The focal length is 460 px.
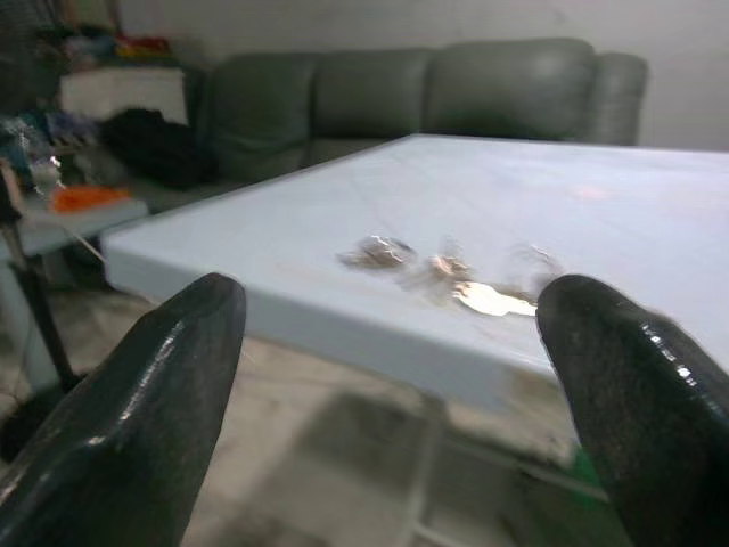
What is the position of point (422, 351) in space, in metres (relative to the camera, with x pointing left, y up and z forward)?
(-0.035, -0.049, 0.275)

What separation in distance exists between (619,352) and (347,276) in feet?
0.93

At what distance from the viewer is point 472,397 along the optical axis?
25.9 centimetres

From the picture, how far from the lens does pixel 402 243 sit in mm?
409

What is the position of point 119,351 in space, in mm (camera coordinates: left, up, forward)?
(35, -12, 66)

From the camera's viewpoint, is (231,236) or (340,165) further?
(340,165)

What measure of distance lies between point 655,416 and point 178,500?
7.0 cm

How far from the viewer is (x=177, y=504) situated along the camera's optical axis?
0.223 feet

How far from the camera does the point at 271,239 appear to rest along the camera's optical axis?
42.2 cm

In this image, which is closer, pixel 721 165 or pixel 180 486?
pixel 180 486

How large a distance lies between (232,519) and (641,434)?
1.06 metres

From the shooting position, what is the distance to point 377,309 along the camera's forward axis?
308 millimetres

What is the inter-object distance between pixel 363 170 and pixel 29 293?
0.93 metres

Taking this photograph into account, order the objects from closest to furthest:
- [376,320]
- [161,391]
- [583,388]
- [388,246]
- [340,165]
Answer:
[161,391] < [583,388] < [376,320] < [388,246] < [340,165]

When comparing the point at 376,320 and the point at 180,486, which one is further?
the point at 376,320

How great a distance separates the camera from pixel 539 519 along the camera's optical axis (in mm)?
907

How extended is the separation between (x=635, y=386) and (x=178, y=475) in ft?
0.23

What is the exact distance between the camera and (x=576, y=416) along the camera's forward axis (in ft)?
0.28

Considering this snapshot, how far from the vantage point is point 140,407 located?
0.192 feet

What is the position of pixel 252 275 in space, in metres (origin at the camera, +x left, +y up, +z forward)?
(0.085, -0.005, 0.355)

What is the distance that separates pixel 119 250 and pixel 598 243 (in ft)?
1.40

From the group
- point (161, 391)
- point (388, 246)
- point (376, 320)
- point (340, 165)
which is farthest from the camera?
point (340, 165)

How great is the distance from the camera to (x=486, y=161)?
763mm
